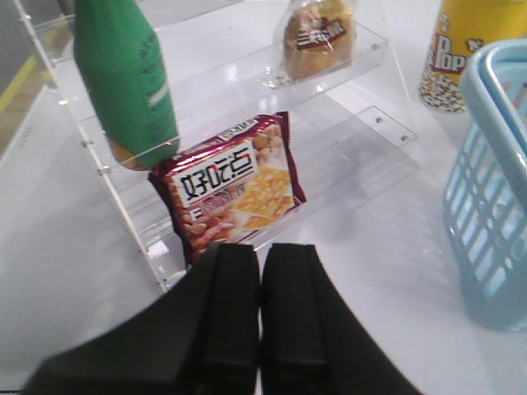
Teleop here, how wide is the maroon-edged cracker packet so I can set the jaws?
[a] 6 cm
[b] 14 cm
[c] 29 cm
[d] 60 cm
b
